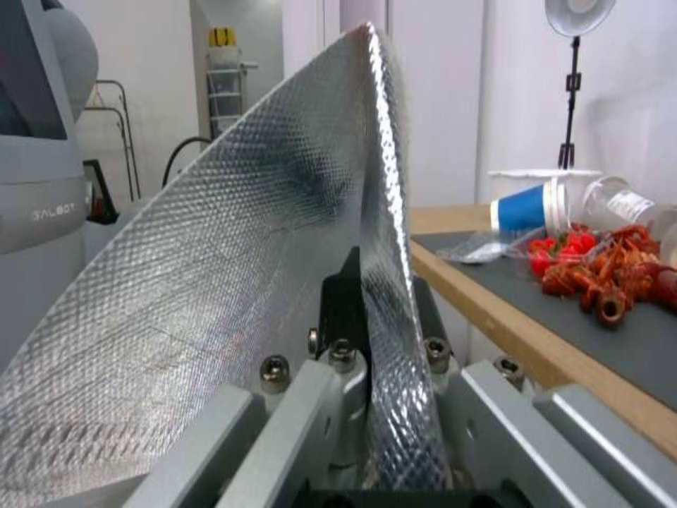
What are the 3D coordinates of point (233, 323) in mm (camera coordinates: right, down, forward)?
(-51, 25, 163)

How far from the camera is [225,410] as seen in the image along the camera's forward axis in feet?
0.246

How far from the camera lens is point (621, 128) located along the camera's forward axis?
850mm

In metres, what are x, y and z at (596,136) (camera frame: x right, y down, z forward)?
(0.691, -0.239, 0.916)

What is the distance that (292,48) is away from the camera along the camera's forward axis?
4.353 ft

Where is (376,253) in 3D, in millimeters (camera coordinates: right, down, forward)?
(13, 0, 122)

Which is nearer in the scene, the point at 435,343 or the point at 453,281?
the point at 435,343

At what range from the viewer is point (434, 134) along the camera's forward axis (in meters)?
1.397

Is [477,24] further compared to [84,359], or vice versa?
[477,24]

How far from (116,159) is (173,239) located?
10.924 feet

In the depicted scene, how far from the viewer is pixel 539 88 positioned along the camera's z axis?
1112 millimetres

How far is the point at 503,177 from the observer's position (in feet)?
2.307

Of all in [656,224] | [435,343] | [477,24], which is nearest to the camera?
[435,343]

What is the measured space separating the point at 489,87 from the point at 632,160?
651 millimetres

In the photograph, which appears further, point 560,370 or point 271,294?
point 560,370

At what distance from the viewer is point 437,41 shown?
4.383ft

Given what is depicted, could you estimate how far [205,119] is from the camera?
3.301 meters

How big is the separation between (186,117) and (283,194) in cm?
320.7

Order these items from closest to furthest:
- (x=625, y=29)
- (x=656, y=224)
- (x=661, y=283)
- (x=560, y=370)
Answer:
(x=560, y=370) < (x=661, y=283) < (x=656, y=224) < (x=625, y=29)

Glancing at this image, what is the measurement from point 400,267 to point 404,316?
0.039ft

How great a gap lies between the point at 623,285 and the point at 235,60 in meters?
3.951

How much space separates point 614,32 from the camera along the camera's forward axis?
2.810 ft

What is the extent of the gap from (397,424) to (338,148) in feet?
0.324
